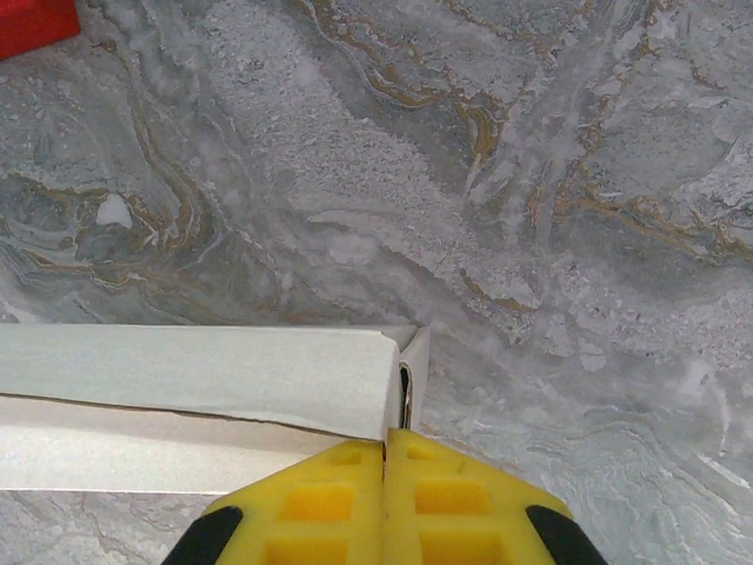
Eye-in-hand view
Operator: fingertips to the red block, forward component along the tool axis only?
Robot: 202 mm
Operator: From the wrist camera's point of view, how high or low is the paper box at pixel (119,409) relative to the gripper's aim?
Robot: 7 mm up
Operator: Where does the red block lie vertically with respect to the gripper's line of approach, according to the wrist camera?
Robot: 92 mm up
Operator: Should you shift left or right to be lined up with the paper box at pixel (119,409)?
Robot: Left
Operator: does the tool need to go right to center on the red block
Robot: No
